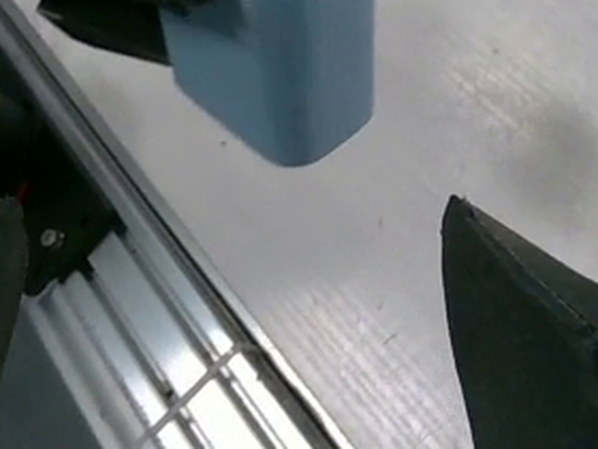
* **the spot at column 11, row 441 range from camera:** 46cm
* **the spot at column 396, row 255 depth:** 40cm
* **the spot at column 201, row 298 to the spot at column 300, row 71 dist:** 31cm
* **depth of the spot at column 201, row 298:** 44cm
* **straight-line distance the spot at column 171, row 50 to the spot at column 227, row 407:** 28cm
* **distance camera to the spot at column 163, row 403:** 43cm
* **greater camera distance (the spot at column 227, row 407, the spot at column 171, row 50):** the spot at column 227, row 407
